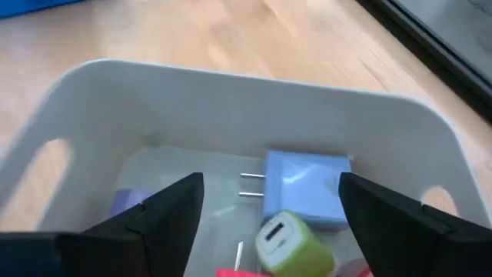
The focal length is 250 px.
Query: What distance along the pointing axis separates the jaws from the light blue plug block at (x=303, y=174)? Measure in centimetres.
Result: roughly 4.8 centimetres
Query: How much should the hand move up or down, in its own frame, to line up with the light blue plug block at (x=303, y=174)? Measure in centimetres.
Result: 2.2 centimetres down
